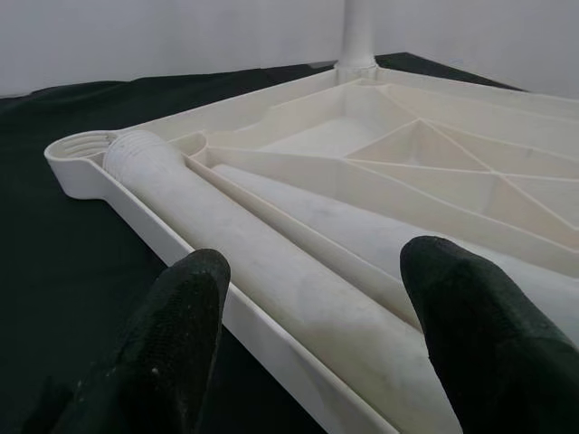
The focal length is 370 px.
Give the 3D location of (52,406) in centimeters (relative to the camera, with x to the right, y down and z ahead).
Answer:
(-9.9, 7.9, 15.3)

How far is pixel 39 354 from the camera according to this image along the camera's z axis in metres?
0.173

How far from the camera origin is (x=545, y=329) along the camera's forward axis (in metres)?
0.059

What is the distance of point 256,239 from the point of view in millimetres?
169

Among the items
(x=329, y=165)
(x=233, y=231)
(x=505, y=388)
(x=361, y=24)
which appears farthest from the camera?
(x=361, y=24)

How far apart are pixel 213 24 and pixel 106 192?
0.354 m

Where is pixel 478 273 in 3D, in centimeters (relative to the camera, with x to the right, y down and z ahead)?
(3.6, 1.1, 7.1)

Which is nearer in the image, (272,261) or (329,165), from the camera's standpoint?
(272,261)

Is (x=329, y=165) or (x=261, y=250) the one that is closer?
(x=261, y=250)

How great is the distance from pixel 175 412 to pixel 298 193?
0.153 m

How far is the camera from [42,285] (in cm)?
20.9

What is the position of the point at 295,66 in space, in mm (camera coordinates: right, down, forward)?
(5, -229, 563)

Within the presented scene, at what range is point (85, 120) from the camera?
41.6 cm

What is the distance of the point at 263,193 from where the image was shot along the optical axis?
0.698 ft

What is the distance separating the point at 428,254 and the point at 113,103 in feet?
1.561

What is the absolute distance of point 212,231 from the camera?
179 millimetres

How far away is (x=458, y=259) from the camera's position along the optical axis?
7.8 centimetres

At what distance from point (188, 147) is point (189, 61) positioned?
309 millimetres

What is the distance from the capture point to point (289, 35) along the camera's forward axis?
1.765 ft

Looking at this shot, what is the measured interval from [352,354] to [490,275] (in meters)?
0.065

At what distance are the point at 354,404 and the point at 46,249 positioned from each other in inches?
8.59

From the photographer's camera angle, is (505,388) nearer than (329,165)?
Yes

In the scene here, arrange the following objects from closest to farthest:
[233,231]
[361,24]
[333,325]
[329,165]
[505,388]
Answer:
[505,388] < [333,325] < [233,231] < [329,165] < [361,24]
